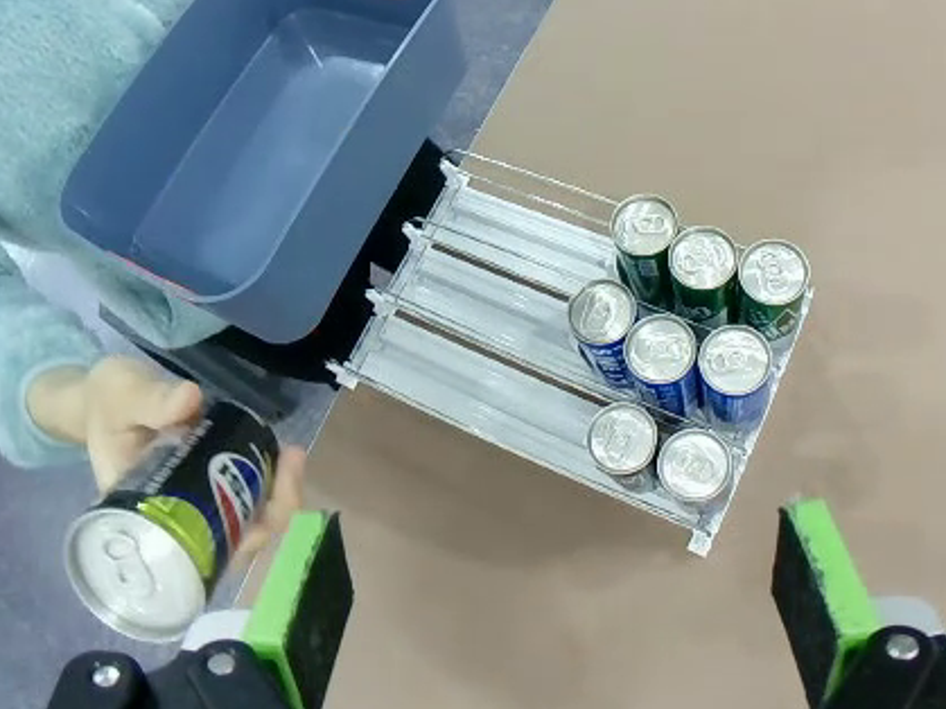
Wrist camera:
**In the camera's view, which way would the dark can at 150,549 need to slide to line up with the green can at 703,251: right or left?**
right

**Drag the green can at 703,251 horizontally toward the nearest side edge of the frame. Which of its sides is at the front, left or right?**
right

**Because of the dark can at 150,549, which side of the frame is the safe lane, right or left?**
right

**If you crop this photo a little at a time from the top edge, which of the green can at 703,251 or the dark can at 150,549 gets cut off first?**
the green can

